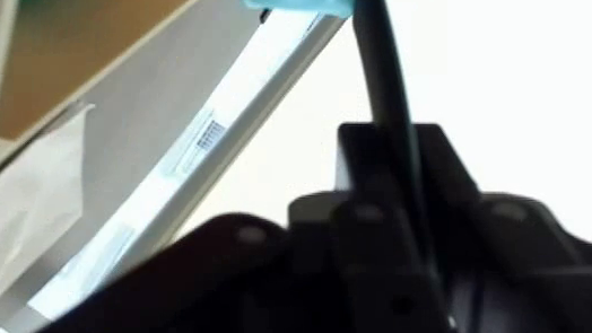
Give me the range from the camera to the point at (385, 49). Somewhere near 0.160m.
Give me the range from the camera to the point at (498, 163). Somewhere near 1.490m.
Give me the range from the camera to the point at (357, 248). Somewhere near 0.119m.
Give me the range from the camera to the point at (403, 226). Somewhere near 0.128m.
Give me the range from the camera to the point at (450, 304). Somewhere near 0.136m.
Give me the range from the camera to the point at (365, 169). Somewhere near 0.148m.
